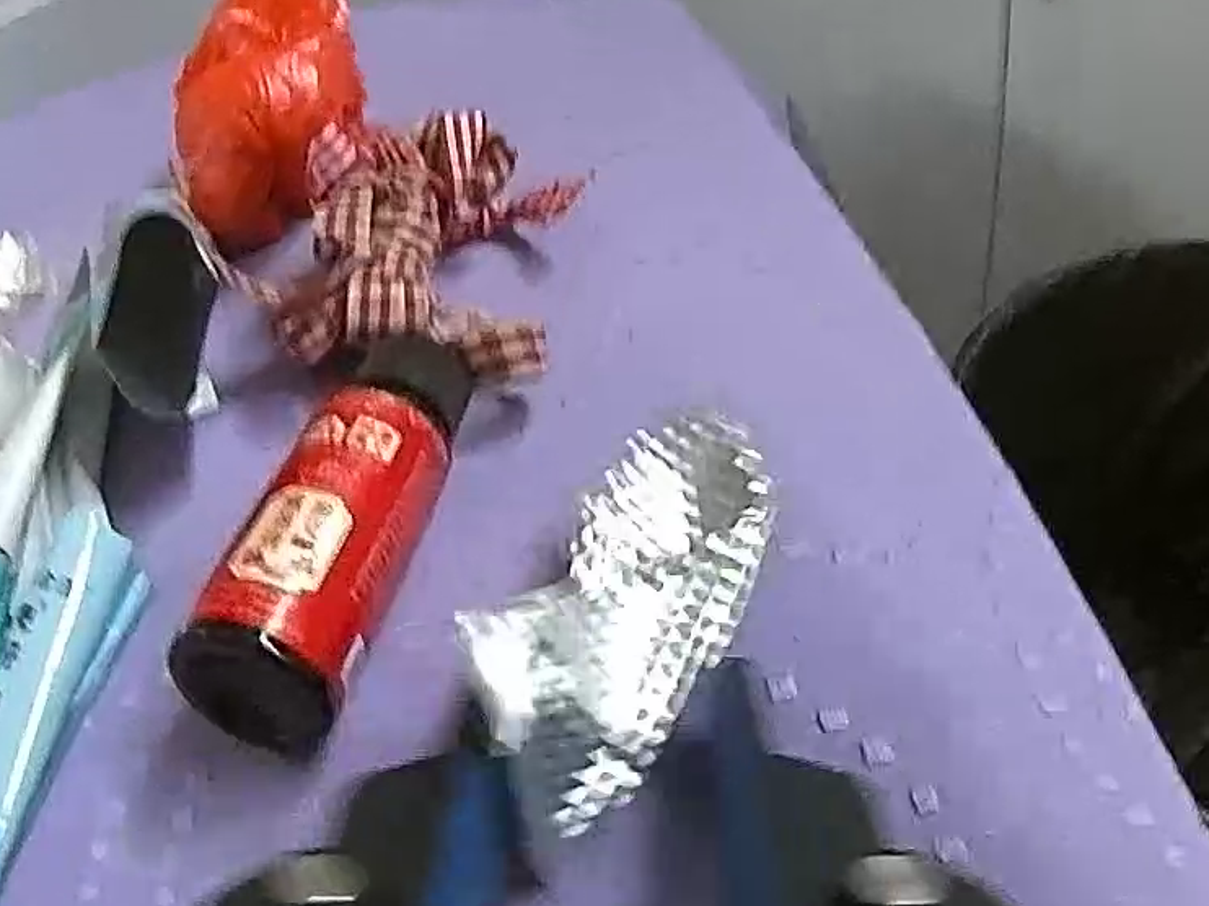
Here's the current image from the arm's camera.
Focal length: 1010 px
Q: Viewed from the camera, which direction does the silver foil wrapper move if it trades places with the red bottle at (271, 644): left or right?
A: Left
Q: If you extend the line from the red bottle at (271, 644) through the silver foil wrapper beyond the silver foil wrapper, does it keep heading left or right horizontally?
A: Right
